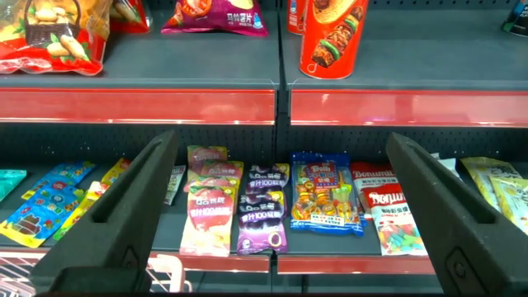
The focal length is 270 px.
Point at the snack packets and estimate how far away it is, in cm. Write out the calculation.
Pixel: (264, 214)
Edges: (239, 224), (282, 222)
Size in pixels = sqrt((282 - 239)^2 + (224 - 222)^2) = 43 px
Real size: about 9.9 cm
Distance from the camera = focal length * real size / size in pixels = 270 * 9.9 / 43 = 62.2 cm
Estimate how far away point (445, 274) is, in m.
0.087
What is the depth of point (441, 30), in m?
0.426
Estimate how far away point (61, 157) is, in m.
0.783
